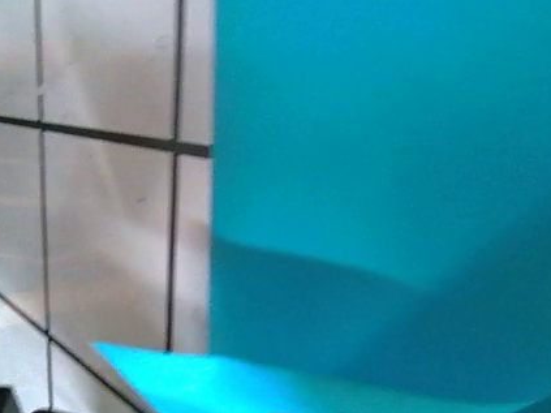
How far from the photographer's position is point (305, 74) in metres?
0.121

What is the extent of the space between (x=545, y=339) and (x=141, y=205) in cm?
12.7

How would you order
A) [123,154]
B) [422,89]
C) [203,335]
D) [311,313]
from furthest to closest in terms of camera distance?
[123,154] → [203,335] → [311,313] → [422,89]

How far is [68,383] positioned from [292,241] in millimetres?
163

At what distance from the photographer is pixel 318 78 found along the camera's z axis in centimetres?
11.9

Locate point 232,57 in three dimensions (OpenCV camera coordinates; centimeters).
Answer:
(-1.1, -3.8, 13.7)

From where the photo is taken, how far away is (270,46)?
0.420ft

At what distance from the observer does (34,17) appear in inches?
8.62

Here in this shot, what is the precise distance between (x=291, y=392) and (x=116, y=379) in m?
0.099

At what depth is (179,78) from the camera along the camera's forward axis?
0.154 meters

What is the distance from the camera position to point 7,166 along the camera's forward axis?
0.258 metres

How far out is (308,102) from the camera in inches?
4.77

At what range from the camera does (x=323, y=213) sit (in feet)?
0.394

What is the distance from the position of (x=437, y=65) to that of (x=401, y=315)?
0.163ft

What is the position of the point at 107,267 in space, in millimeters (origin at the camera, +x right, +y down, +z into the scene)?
(-65, 24, 193)

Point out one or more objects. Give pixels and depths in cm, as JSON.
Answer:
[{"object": "sheet", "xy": [416, 133], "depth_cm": 10.3}]

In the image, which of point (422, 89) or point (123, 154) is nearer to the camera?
point (422, 89)

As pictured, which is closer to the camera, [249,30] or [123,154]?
[249,30]
